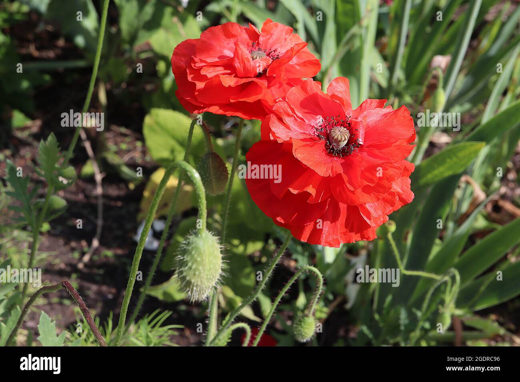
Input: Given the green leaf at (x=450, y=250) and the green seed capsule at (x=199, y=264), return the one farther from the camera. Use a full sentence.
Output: Comparing the green seed capsule at (x=199, y=264) and the green leaf at (x=450, y=250), the more distant object is the green leaf.
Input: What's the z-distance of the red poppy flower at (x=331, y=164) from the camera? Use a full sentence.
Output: As far as I can tell, the red poppy flower at (x=331, y=164) is 29 centimetres from the camera.
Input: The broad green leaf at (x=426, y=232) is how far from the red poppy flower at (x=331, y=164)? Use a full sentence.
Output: Taking depth into account, the red poppy flower at (x=331, y=164) and the broad green leaf at (x=426, y=232) are 18 centimetres apart.
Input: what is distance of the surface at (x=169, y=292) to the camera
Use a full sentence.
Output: The range from the camera to the surface at (x=169, y=292) is 47 centimetres.
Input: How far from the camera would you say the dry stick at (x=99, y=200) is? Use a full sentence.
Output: From the viewpoint of this photo, the dry stick at (x=99, y=200) is 56 centimetres away.
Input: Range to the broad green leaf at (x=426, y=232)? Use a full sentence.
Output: From the lens, the broad green leaf at (x=426, y=232) is about 45 centimetres away.
